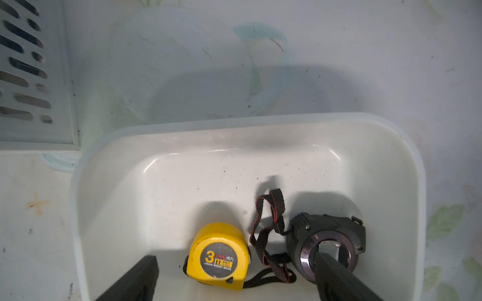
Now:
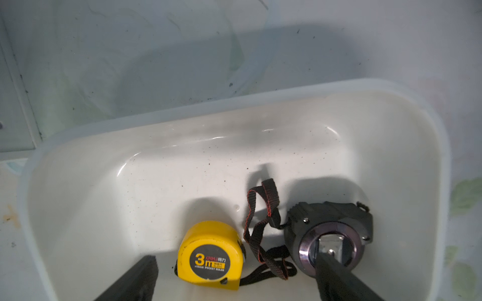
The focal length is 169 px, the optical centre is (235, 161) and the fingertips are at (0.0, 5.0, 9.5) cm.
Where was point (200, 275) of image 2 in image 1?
[208, 272]
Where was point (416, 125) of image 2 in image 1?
[398, 152]
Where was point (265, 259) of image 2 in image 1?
[270, 261]
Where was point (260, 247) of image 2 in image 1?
[265, 250]
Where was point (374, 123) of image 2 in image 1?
[367, 148]
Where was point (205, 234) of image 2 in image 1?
[217, 233]
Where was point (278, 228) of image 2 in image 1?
[282, 234]
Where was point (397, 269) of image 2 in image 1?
[386, 277]
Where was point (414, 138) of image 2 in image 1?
[397, 162]
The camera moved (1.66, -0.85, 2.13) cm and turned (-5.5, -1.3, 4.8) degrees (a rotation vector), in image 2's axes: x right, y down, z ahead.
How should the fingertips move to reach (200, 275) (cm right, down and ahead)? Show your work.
In image 1: (208, 272)
Lens distortion: small
Corrected for the turn = (208, 272) rotated by (5.5, 1.3, -4.8) degrees = (221, 251)
Disparity in y = 251 - 275 = -24 px
Pixels from centre = 251 - 161 = 90 px
Depth = (focal length · move down - pixels from centre · move ahead) / disparity = (169 · (-0.85) - 90 · 2.13) / (-24) = (-143.65 - 191.7) / (-24) = -335.35 / (-24) = 14.0 cm
Right of the camera ≈ -2.9 cm
Down from the camera ≈ 8.8 cm
Offset = (right, down, depth) - fingertips = (-2.9, 8.8, 14.0) - (0.0, 5.0, 9.5) = (-2.9, 3.8, 4.5) cm
Would the fingertips close on that exact spot? no
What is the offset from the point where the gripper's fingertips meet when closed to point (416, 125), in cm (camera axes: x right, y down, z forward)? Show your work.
In image 1: (398, 152)
Lens distortion: small, but non-square pixels can throw off triangulation
Depth ≈ 9.2 cm
Right of the camera = (x - centre x) · depth / focal length = (416 - 235) · 9.2 / 169 = 9.9 cm
Down from the camera = (y - centre y) · depth / focal length = (125 - 161) · 9.2 / 169 = -2.0 cm
Offset = (right, down, depth) - fingertips = (9.9, -2.0, 9.2) - (0.0, 5.0, 9.5) = (9.9, -7.0, -0.3) cm
Would the fingertips close on that exact spot? no
